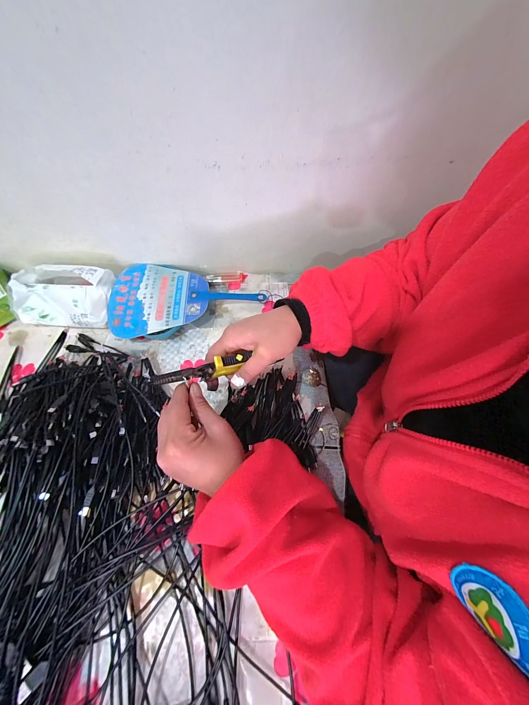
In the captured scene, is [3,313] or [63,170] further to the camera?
[3,313]

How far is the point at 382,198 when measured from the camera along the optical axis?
39.9cm

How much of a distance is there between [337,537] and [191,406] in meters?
0.193

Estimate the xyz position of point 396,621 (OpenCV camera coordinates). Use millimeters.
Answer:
(107, 218, 223)

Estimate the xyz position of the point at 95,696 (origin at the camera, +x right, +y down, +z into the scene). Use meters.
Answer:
(-0.159, 0.324, 0.260)

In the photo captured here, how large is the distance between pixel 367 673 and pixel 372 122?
0.531m

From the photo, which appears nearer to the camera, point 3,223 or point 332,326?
point 332,326

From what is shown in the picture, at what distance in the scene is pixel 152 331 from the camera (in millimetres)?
431

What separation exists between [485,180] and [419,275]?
0.101 m

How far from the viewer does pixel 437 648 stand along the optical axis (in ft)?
0.616

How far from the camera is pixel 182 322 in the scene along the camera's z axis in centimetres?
44.3

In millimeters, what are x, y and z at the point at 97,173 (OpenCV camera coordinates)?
(-218, -233, 359)

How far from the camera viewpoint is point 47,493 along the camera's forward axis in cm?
30.4

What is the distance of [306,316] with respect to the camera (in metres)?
0.311

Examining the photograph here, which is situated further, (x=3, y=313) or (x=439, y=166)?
(x=3, y=313)

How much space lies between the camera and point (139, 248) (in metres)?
0.468

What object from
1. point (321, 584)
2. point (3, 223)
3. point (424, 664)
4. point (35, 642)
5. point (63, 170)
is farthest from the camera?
point (3, 223)

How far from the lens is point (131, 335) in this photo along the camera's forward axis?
42.7 centimetres

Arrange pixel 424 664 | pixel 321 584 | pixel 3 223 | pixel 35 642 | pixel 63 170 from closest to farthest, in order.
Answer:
1. pixel 424 664
2. pixel 321 584
3. pixel 35 642
4. pixel 63 170
5. pixel 3 223

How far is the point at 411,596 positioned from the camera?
0.239 metres

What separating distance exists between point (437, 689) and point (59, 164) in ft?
2.015

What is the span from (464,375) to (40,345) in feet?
1.915

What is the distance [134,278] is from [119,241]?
0.202 feet
